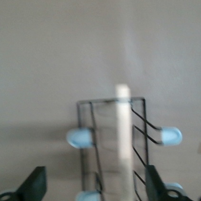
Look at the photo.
The rack at 111,142 sits 202mm from the gripper's fingertips.
